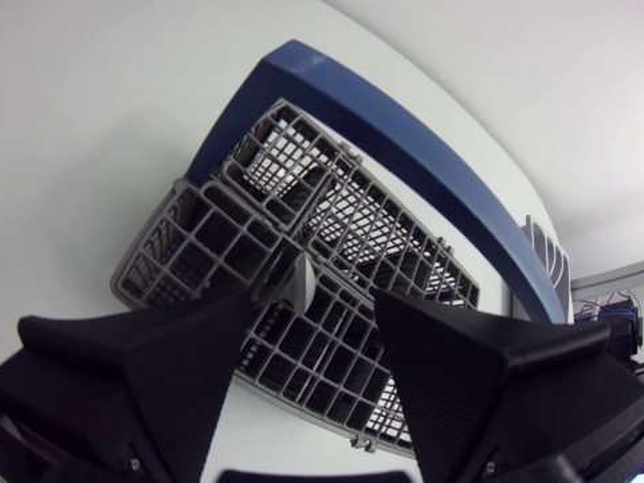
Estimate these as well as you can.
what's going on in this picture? a black two-fingered gripper is over a grey grid-like basket with compartments, with a curved blue piece beside it on a white surface.
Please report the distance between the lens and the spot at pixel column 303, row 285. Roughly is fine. 15 centimeters
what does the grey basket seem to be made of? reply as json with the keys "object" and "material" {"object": "grey basket", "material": "plastic"}
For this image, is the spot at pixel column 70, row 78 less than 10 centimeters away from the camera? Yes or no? no
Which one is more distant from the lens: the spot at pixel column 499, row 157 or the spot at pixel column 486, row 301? the spot at pixel column 499, row 157
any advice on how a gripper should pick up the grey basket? grip it gently by a solid rim or divider and keep it level as you lift.
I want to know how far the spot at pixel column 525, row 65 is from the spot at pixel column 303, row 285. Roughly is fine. 61 centimeters
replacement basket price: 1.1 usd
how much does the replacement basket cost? 1.1 usd
